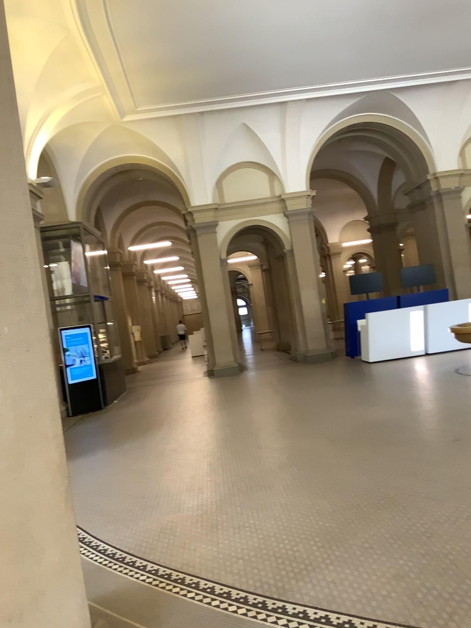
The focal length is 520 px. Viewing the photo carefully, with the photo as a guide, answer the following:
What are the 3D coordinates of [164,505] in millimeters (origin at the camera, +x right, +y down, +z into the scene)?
(-605, 1621, 4395)

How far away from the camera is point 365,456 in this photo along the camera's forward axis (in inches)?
190

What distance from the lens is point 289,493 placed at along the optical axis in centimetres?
425

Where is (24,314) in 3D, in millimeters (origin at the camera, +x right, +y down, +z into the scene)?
(-832, 7, 2057)

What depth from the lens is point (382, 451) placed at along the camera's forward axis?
16.1ft

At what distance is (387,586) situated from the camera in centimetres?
273

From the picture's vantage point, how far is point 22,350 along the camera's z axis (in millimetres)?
2031

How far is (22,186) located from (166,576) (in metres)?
2.41

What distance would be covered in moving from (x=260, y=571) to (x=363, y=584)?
24.3 inches

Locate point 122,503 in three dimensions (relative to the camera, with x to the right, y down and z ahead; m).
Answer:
(-1.00, 1.68, 4.61)

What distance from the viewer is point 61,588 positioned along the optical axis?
80.9 inches

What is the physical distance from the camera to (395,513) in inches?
142

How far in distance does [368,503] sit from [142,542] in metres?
1.66

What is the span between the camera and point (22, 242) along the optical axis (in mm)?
2094

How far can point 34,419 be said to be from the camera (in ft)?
6.72
